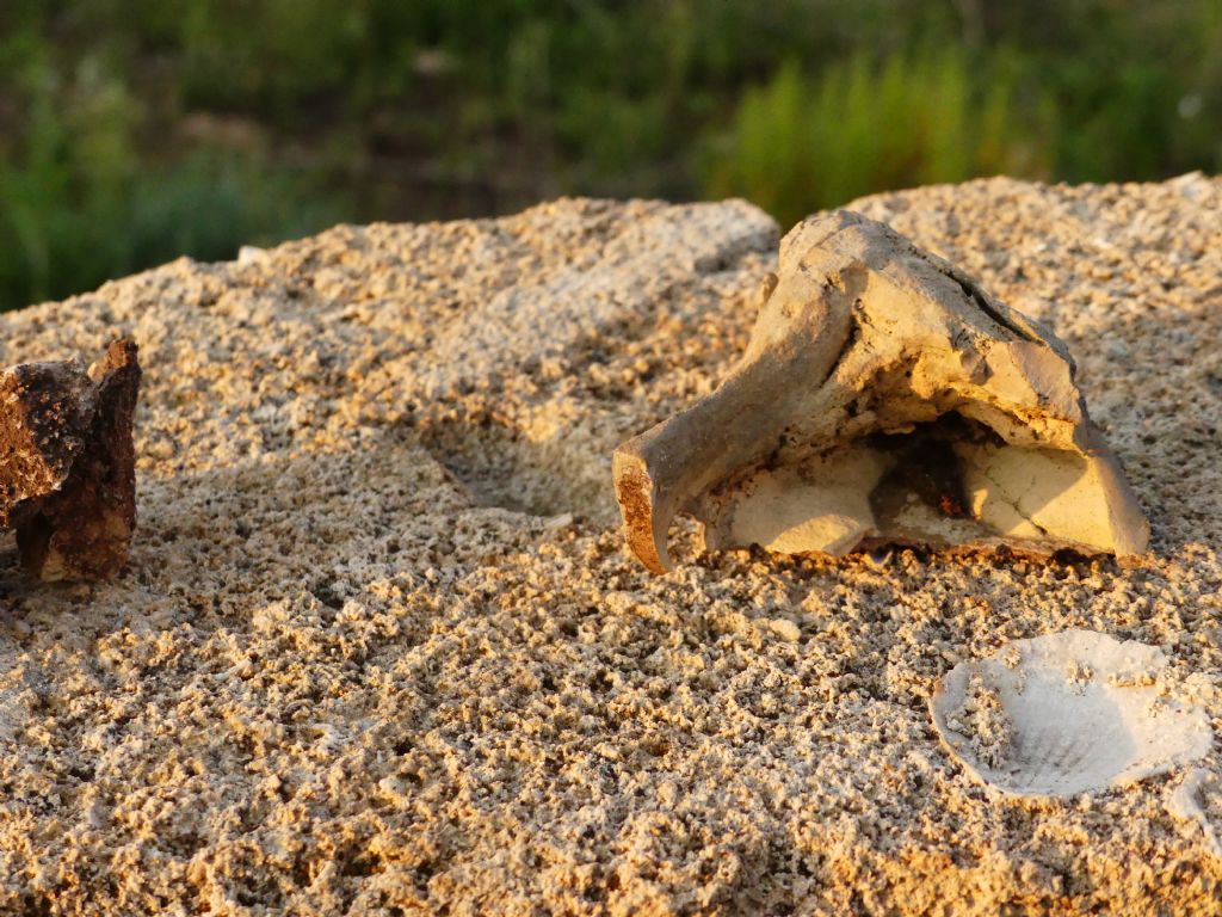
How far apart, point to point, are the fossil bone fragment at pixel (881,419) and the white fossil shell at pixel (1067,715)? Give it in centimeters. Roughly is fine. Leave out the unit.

5

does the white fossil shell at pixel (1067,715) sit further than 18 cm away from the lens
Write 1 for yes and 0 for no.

1

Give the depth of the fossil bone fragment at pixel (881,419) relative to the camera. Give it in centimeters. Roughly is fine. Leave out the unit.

34

